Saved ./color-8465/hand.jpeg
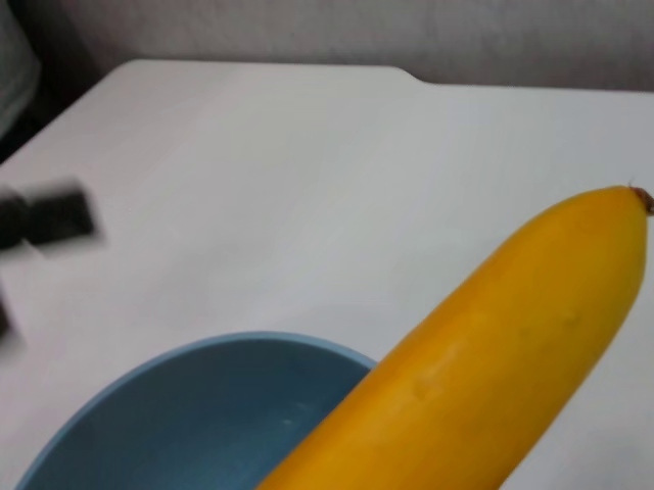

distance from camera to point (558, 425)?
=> ~292 mm.
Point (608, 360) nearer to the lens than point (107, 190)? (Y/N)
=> Y.
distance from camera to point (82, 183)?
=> ~609 mm.
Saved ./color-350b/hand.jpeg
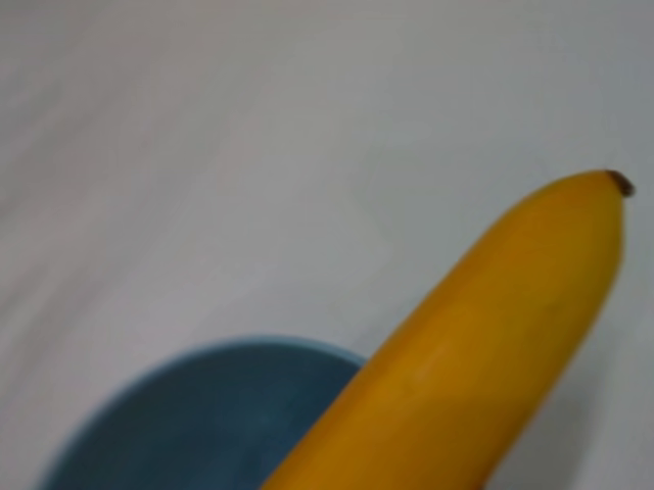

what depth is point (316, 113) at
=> ~393 mm.
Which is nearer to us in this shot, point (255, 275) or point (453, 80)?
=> Point (255, 275).
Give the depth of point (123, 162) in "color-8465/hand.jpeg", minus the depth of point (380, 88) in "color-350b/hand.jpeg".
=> 218 mm.
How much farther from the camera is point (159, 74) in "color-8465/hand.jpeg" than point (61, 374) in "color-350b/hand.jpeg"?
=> 421 mm.
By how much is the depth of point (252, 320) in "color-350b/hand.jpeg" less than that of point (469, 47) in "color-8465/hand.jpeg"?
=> 219 mm.
